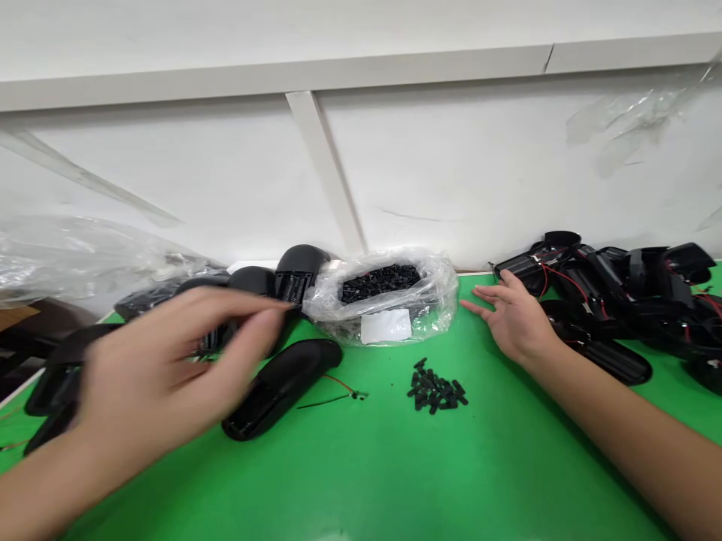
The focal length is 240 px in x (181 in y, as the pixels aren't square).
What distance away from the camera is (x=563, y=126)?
0.22 m

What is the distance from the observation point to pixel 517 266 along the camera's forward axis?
333 mm

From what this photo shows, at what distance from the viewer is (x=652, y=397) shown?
0.617ft

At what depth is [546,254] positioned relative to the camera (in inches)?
12.81

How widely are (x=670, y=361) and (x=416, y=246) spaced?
0.39 metres

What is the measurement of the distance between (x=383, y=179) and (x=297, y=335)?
309 mm

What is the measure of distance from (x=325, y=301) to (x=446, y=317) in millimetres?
167

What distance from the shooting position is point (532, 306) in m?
0.21

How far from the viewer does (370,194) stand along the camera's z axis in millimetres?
328

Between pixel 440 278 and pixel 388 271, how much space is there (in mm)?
113

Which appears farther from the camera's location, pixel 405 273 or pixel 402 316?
pixel 405 273

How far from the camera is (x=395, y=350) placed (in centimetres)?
30.7

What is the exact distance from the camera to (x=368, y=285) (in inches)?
15.38

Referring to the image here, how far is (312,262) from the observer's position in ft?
1.22

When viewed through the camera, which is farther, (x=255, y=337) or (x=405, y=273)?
(x=405, y=273)

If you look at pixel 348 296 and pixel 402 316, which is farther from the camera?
pixel 348 296

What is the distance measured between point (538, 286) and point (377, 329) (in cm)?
25.7

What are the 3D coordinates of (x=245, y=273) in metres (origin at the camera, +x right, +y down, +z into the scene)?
(-0.153, 0.006, 0.371)

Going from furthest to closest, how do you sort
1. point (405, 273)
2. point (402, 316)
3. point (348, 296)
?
1. point (405, 273)
2. point (348, 296)
3. point (402, 316)

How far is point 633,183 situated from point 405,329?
42.6cm

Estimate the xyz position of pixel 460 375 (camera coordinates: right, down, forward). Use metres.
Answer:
(0.117, 0.166, 0.261)

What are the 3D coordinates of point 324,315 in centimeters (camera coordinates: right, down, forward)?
(-4.2, 7.5, 31.7)

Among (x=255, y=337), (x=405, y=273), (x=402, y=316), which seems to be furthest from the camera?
(x=405, y=273)
